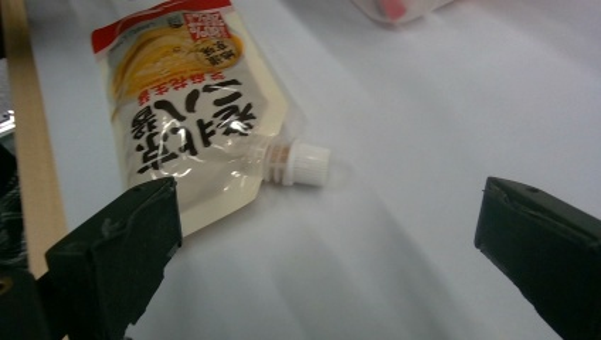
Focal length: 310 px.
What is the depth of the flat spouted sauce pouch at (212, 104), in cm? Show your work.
Actual span: about 9.0 cm
Edge pixels: (115, 141), (276, 80)
Apparent span = sqrt((276 - 115)^2 + (141 - 80)^2) = 172 px
Distance from the camera = focal length * actual span / apparent span = 310 * 9.0 / 172 = 16.2 cm
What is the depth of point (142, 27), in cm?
18.5
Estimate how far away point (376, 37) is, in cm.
18.9
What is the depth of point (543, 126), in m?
0.154
